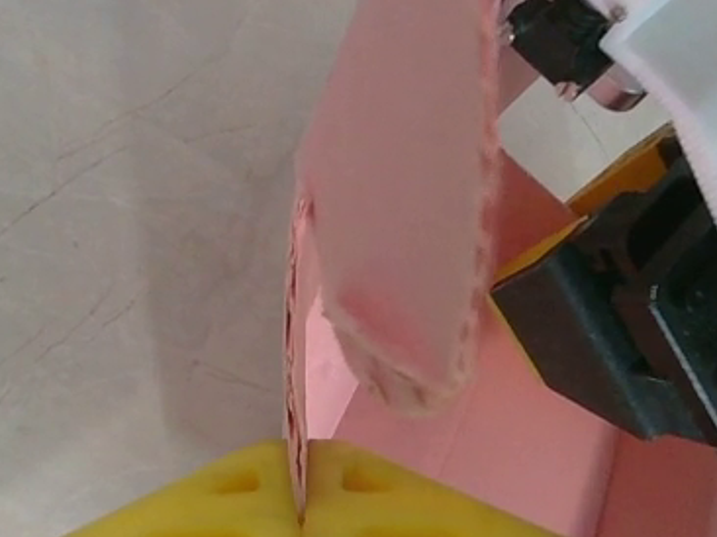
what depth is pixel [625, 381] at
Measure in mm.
189 millimeters.
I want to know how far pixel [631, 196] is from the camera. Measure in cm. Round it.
19 centimeters.
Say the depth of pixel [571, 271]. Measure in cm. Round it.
18 centimeters.
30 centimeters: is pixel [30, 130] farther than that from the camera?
No.
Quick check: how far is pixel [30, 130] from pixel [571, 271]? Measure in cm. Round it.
15 centimeters.
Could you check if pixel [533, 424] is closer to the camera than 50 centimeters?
Yes.
